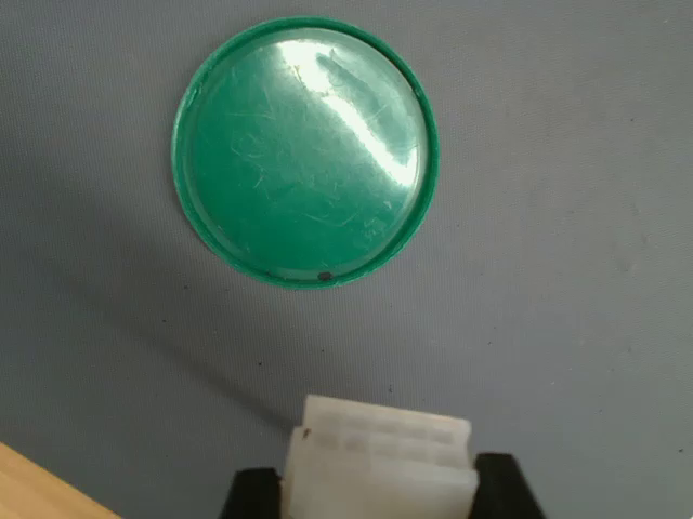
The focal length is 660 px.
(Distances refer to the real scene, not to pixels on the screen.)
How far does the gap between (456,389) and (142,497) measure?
121 millimetres

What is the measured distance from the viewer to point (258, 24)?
8.24 inches

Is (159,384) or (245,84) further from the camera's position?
(159,384)

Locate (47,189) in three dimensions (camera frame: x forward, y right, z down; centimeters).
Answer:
(22.0, -10.0, -2.4)

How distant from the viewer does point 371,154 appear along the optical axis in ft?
0.720

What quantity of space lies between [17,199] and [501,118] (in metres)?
0.164

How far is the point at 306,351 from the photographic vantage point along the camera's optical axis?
0.770 feet

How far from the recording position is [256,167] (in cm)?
21.9

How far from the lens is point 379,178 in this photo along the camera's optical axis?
0.221 meters

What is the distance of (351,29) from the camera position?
0.210 metres

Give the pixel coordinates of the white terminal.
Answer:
[378, 460]

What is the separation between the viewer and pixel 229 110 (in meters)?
0.215

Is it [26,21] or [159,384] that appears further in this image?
[159,384]

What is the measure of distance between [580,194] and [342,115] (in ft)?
0.284

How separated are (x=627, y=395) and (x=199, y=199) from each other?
6.63 inches

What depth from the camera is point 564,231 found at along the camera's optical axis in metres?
0.230

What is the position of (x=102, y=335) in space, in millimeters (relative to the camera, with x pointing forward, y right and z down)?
(230, -85, 26)
